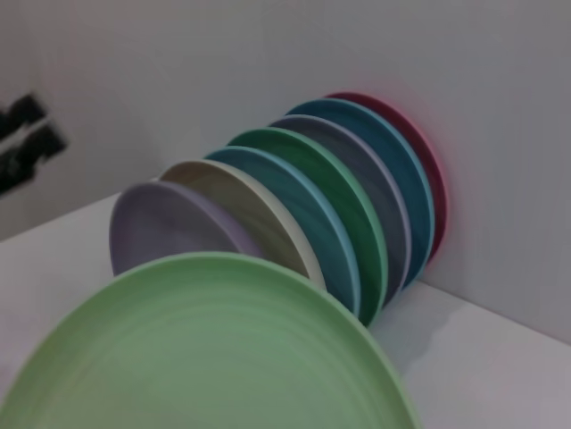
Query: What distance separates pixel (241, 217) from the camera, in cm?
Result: approximately 37.7cm
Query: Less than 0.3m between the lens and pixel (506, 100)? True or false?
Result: false
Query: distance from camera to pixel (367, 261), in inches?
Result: approximately 15.7in
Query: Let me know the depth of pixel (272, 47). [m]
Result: approximately 0.543m
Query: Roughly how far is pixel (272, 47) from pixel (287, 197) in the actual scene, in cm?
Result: approximately 21.8cm
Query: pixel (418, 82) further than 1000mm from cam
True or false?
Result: false
